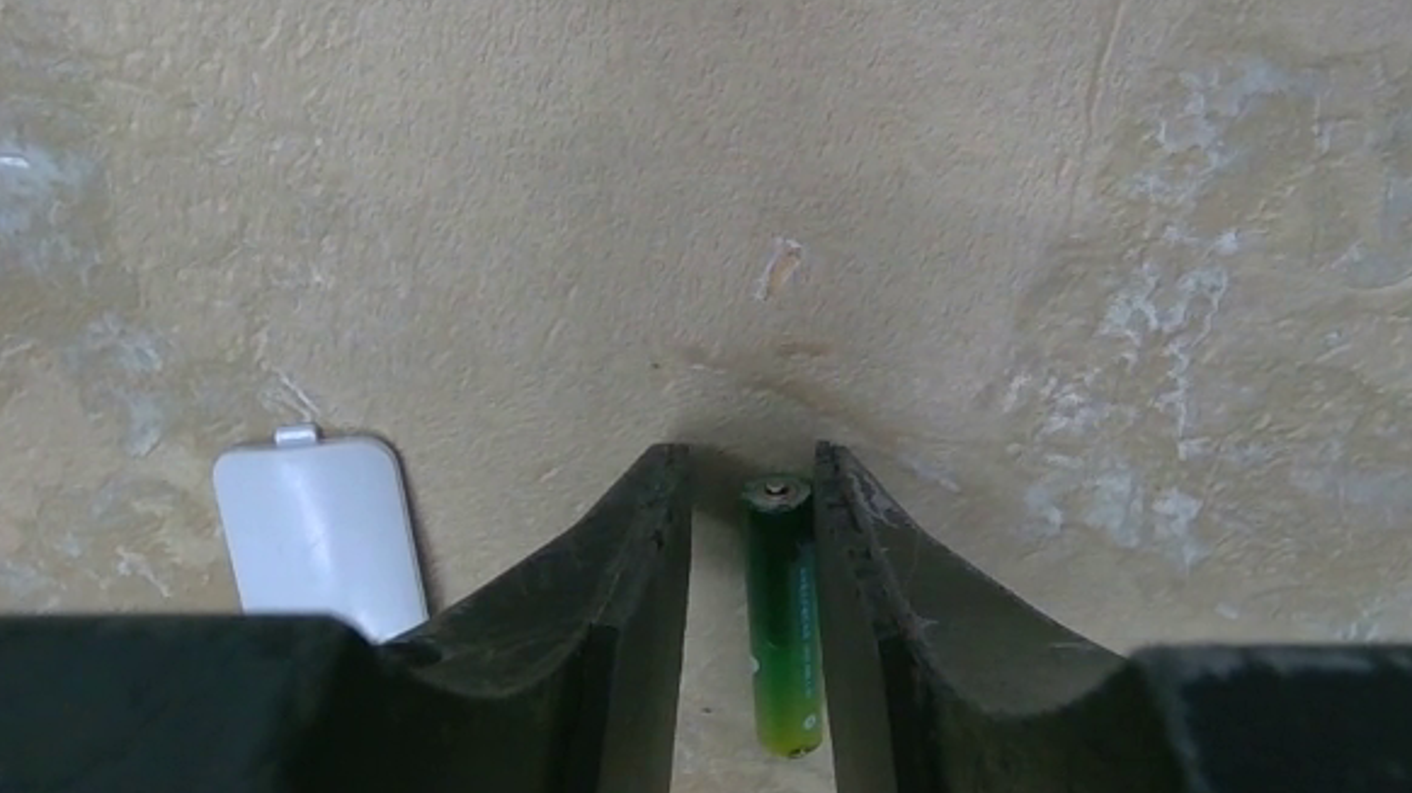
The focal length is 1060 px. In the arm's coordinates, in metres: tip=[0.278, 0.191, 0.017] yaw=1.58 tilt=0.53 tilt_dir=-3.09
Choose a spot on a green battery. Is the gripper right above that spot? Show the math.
Green battery: at (782, 617)
Going straight down, the gripper lands at: (749, 462)
Gap right in the picture ≈ 0.005 m
Gap up in the picture ≈ -0.021 m
Picture right, in the arm's axes = (cos(yaw), sin(yaw)) = (cos(1.58), sin(1.58)) = (-0.009, 1.000)
Picture up, in the arm's axes = (-sin(yaw), cos(yaw)) = (-1.000, -0.009)
Move = gap right × picture right + gap up × picture up = 0.005 × (-0.009, 1.000) + (-0.021) × (-1.000, -0.009) = (0.021, 0.005) m
Goal = tip + move = (0.278, 0.191) + (0.021, 0.005) = (0.299, 0.196) m
Distance to move = √(0.021² + 0.005²) = 0.022 m
Lined up (within 0.02 m)? 0.022 ≥ 0.02, so no
